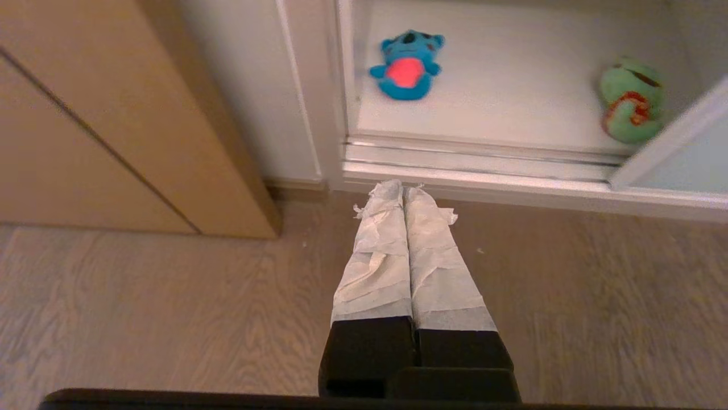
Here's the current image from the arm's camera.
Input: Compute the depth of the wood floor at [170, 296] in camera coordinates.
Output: Close to 69.5 cm.
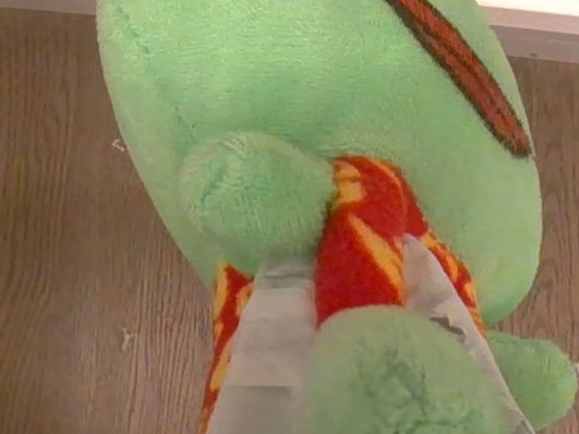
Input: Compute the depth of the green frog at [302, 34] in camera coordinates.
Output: Close to 13.9 cm.
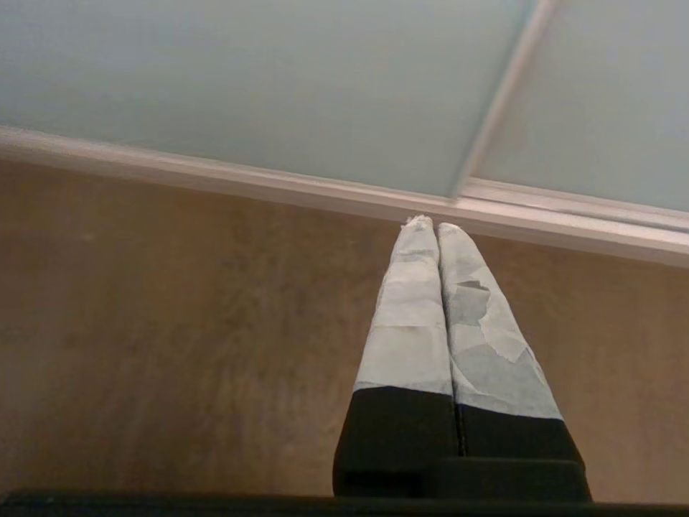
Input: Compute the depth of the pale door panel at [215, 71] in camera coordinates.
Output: Close to 50.9 cm.
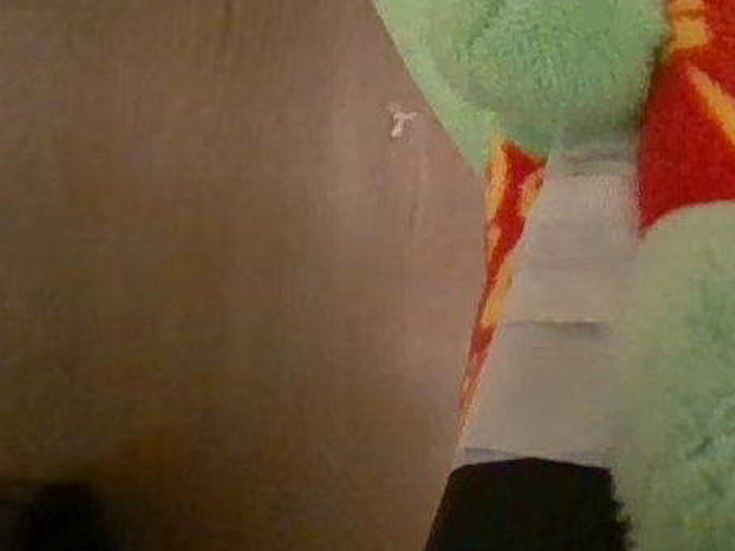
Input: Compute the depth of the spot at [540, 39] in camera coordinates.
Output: Close to 10.8 cm.
